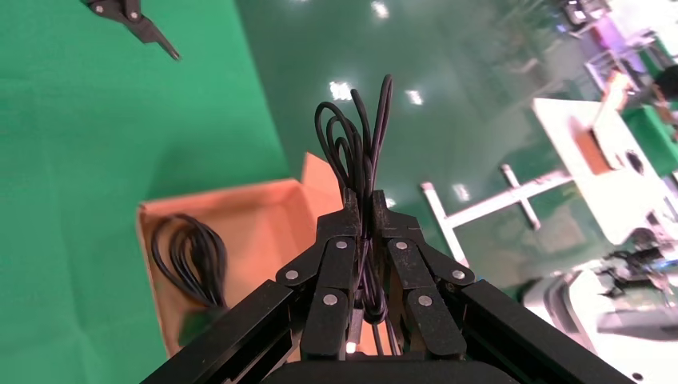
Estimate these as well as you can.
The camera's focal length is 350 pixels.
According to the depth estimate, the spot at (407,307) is 88 millimetres from the camera.
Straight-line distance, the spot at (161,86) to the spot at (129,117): 63 millimetres.
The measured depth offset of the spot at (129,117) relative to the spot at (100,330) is 88 millimetres.
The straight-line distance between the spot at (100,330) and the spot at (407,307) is 325 millimetres.
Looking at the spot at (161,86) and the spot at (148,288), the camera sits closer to the spot at (148,288).
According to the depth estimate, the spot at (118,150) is 369 millimetres from the camera.
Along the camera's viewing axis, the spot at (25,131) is 325 millimetres out.
